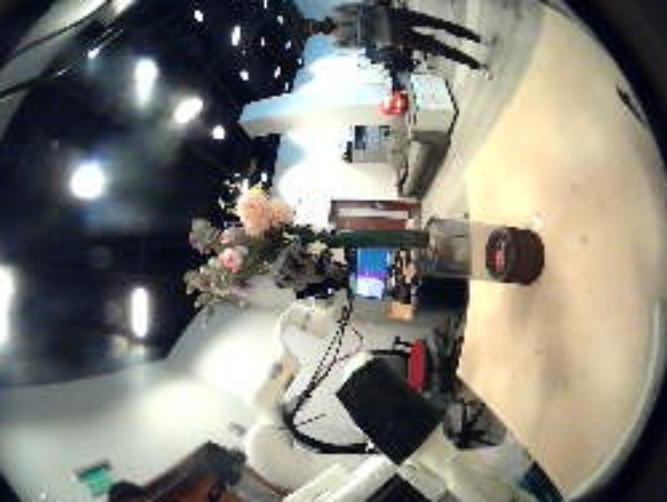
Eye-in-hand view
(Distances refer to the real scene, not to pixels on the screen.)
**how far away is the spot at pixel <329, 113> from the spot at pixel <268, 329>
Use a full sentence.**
distance from the spot at pixel <268, 329> to the spot at pixel <329, 113> is roughly 13.3 feet

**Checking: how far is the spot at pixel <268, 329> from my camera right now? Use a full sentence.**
The camera's distance to the spot at pixel <268, 329> comes out to 8.4 feet.

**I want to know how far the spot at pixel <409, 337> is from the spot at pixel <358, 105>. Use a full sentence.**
The vector from the spot at pixel <409, 337> to the spot at pixel <358, 105> has a length of 13.0 feet.

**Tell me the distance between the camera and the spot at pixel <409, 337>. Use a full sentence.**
The distance from the camera to the spot at pixel <409, 337> is 8.2 feet.

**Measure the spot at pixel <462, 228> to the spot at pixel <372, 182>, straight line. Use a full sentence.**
distance from the spot at pixel <462, 228> to the spot at pixel <372, 182> is roughly 14.8 feet

